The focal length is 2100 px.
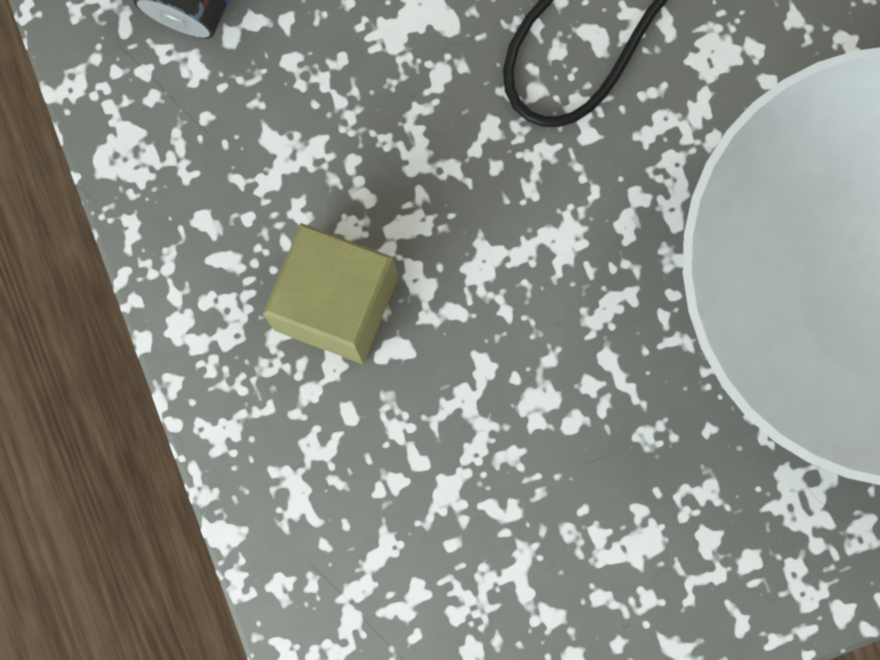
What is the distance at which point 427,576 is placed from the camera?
772 millimetres

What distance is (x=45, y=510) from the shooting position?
1648 mm

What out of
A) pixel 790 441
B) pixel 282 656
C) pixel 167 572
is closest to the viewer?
pixel 790 441

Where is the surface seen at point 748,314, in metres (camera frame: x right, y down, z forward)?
(0.113, -0.006, 0.771)

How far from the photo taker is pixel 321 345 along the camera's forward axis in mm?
778

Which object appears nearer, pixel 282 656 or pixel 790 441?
pixel 790 441

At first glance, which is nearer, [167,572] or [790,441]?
[790,441]

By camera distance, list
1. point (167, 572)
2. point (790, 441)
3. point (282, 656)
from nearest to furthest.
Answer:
point (790, 441), point (282, 656), point (167, 572)

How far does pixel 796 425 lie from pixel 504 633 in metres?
0.13

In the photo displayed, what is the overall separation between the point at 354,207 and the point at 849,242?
186mm

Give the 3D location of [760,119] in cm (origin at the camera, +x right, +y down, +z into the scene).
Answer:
(11.4, -7.5, 74.8)

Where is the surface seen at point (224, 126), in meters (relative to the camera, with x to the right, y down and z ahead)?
(-0.083, -0.078, 0.808)

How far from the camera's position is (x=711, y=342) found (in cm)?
73.8

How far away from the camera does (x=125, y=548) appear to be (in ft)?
5.38

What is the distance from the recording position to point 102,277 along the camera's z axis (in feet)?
5.52

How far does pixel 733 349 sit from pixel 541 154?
0.356 ft

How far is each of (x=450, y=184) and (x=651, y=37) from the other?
0.10 meters

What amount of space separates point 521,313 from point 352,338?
2.83 inches

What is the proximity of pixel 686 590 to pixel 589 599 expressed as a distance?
0.04 m

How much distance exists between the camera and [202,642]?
1623 millimetres

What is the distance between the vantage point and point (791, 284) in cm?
78.2

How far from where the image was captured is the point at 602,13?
0.81 meters
